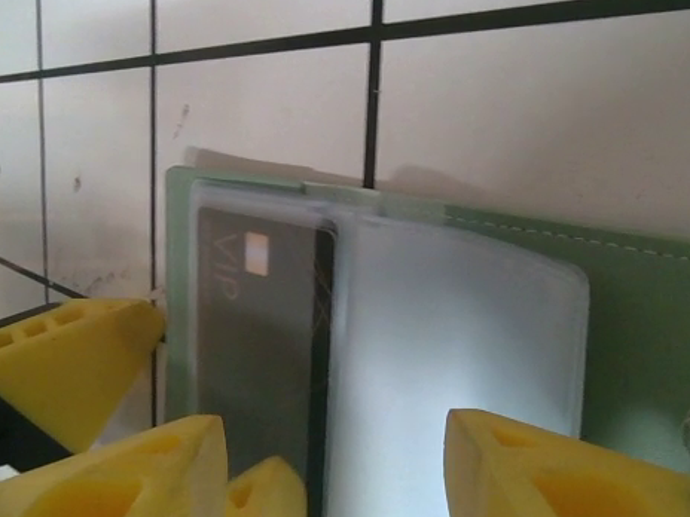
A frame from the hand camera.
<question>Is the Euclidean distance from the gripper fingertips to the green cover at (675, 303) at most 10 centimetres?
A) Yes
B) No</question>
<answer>A)</answer>
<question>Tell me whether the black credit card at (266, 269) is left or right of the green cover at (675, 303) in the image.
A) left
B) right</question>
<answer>A)</answer>
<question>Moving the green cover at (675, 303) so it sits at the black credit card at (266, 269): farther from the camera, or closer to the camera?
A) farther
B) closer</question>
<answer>A)</answer>
